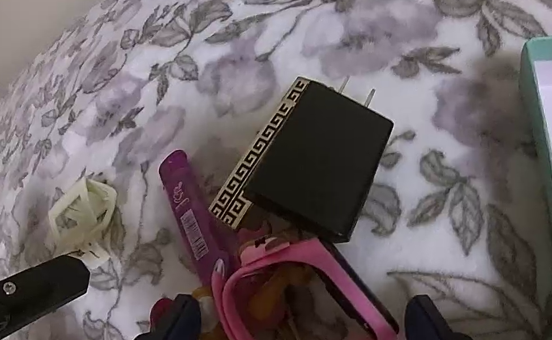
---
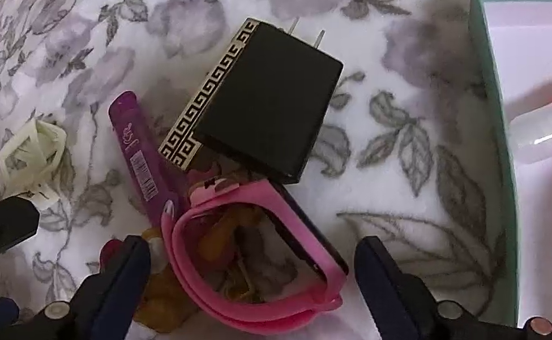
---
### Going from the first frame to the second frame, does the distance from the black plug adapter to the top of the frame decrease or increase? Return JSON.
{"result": "decrease"}

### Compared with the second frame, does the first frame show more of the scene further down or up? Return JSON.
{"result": "up"}

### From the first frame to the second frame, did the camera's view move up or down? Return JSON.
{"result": "down"}

